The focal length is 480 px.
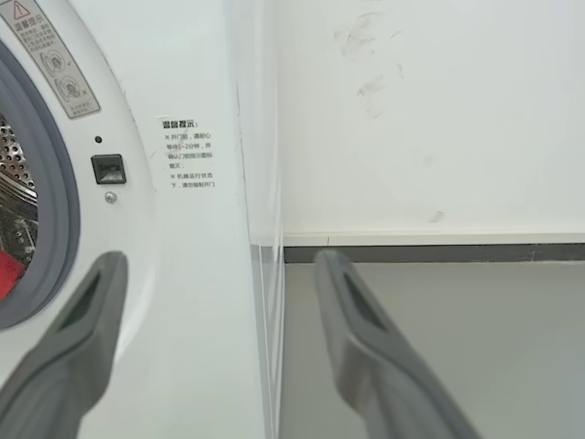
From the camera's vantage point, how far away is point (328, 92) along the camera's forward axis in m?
0.894

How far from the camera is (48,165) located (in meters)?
0.328

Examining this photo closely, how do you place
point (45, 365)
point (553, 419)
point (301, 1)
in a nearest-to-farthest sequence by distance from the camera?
point (45, 365) < point (553, 419) < point (301, 1)

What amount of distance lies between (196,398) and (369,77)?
65.3cm

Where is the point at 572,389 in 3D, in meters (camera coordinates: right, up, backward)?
(0.417, -0.256, -0.766)

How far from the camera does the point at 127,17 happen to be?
265 mm

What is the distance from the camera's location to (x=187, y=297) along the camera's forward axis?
0.363 m

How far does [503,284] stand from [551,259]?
12.7 centimetres

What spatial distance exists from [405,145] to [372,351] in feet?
2.903

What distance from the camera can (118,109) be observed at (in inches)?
12.12

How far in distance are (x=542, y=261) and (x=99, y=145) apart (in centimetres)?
97.4

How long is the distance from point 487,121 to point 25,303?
812 millimetres

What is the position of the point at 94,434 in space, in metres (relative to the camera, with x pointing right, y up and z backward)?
(-0.202, -0.221, -0.455)

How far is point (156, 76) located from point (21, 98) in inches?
4.14

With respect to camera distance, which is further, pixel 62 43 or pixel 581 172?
pixel 581 172

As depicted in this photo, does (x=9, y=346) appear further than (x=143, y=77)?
Yes

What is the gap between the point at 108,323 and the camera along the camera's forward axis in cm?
8.7

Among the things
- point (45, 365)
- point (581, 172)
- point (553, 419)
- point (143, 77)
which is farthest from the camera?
point (581, 172)

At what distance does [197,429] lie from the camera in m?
0.444

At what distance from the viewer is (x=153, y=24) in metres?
0.267

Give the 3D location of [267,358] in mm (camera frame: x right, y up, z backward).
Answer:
(-25, -135, -460)

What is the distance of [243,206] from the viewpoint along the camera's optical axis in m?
0.325

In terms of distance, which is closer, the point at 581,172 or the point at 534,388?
the point at 534,388
